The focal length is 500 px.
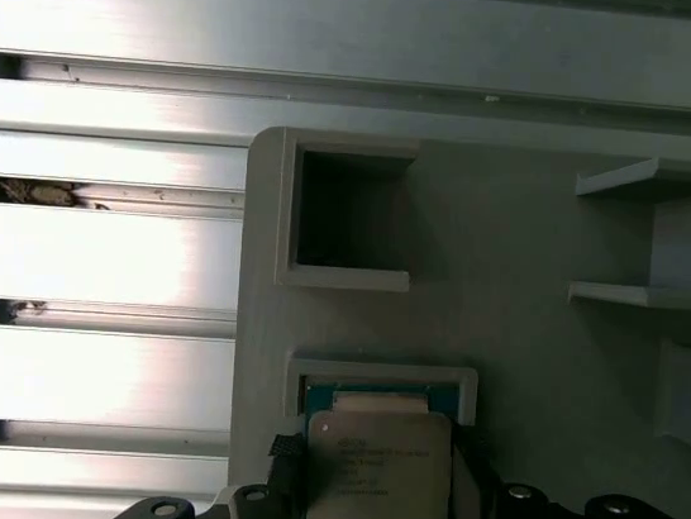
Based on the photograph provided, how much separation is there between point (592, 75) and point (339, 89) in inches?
3.38

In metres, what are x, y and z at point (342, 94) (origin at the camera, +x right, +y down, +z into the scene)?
(-0.001, -0.055, 0.166)

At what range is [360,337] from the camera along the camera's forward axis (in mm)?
159

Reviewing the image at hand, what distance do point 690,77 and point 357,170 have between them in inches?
4.83

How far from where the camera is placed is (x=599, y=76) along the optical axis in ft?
0.55

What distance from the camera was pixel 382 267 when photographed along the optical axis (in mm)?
159

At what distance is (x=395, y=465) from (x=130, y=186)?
0.395 feet

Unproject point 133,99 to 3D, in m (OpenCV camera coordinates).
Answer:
(-0.069, -0.052, 0.162)

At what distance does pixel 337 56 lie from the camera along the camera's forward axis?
0.16 m

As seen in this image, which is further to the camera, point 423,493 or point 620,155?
point 620,155

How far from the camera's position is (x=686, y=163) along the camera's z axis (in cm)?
12.6

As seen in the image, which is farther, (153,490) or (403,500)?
(153,490)

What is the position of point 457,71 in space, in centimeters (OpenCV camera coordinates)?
(3.7, -6.2, 16.5)

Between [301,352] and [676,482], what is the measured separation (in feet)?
0.44

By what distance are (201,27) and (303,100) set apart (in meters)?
0.04

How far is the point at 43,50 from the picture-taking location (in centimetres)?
15.9

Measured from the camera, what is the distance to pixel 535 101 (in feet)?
0.55

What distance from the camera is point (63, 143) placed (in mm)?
161

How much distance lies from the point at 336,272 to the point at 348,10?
3.73 inches

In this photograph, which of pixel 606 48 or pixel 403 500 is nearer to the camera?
pixel 403 500

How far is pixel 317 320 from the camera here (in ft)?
0.52
